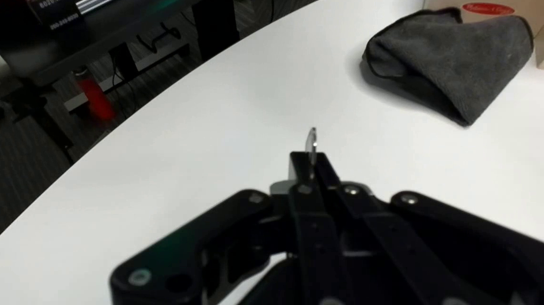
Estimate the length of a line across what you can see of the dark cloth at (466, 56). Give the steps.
Actual size: about 13.4 cm
Edges: (401, 19), (509, 81)
Size in the image = sqrt((509 - 401)^2 + (81 - 19)^2) = 125 px
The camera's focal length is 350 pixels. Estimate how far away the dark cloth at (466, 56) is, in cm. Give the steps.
Distance = focal length * actual size / size in the image = 350 * 13.4 / 125 = 37.5 cm
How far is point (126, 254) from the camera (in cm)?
30.9
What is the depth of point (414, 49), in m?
0.372
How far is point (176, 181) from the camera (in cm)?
35.0
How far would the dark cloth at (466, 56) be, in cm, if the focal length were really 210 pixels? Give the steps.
Distance = focal length * actual size / size in the image = 210 * 13.4 / 125 = 22.5 cm
